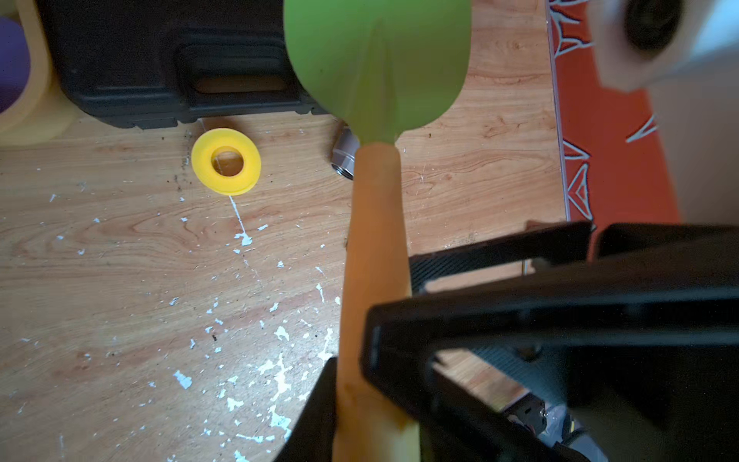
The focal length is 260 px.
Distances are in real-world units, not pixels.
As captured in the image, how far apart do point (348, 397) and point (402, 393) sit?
0.047 feet

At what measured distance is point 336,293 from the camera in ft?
1.04

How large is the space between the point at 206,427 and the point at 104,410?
0.287ft

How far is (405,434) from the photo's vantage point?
0.06 meters

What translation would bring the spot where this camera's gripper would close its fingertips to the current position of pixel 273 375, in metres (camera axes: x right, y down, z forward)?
(-0.112, 0.109, 0.195)

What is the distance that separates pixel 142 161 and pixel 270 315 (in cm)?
18.6

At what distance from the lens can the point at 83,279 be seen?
0.740 feet

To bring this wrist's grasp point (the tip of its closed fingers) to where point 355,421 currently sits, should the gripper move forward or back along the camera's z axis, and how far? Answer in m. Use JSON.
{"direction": "back", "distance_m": 0.031}

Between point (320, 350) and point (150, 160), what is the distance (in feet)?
0.84

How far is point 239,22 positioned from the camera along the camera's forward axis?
211 mm

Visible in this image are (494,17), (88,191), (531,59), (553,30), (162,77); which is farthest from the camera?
(553,30)

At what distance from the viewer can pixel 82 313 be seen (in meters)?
0.23

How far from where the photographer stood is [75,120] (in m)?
0.22

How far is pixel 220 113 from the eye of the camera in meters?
0.23

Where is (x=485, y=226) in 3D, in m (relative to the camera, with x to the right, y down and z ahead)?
(0.178, 0.004, 0.412)

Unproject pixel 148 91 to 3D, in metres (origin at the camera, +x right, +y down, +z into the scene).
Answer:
(-0.165, -0.090, 0.189)

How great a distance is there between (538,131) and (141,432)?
2.120 feet

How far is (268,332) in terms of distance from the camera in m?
0.29

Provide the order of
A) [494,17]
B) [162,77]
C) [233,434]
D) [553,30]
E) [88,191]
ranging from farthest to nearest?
1. [553,30]
2. [494,17]
3. [233,434]
4. [88,191]
5. [162,77]

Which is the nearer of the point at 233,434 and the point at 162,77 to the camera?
the point at 162,77

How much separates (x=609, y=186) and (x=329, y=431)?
64.3 centimetres

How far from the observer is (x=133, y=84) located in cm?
18.6

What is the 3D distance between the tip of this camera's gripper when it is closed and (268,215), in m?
0.23

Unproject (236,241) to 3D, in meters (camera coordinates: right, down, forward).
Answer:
(-0.145, 0.018, 0.272)

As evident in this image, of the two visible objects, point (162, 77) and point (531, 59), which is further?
point (531, 59)

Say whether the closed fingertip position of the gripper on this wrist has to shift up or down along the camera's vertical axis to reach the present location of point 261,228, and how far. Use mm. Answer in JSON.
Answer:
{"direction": "up", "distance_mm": 45}

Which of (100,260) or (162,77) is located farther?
(100,260)
